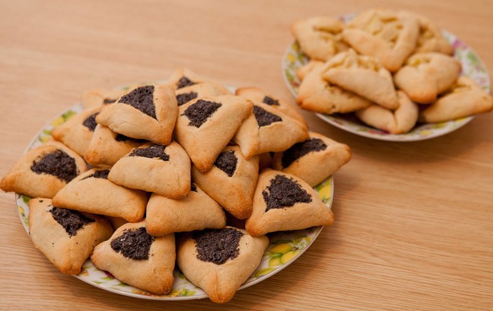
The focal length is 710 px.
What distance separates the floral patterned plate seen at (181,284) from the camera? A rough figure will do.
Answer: From where the picture was taken, the floral patterned plate seen at (181,284) is about 55 cm away.
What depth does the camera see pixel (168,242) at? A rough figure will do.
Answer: Pixel (168,242) is at a depth of 55 cm.
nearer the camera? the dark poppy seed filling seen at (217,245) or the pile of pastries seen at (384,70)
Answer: In this photo, of the dark poppy seed filling seen at (217,245) and the pile of pastries seen at (384,70), the one closer to the camera is the dark poppy seed filling.
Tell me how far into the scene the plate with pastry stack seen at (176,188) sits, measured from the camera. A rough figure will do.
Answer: Looking through the camera, the plate with pastry stack seen at (176,188) is about 55 cm away.
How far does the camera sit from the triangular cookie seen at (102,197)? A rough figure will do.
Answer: The triangular cookie seen at (102,197) appears at a camera distance of 56 cm.
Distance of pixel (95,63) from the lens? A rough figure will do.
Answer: Along the camera's viewing axis, pixel (95,63) is 80 cm out.
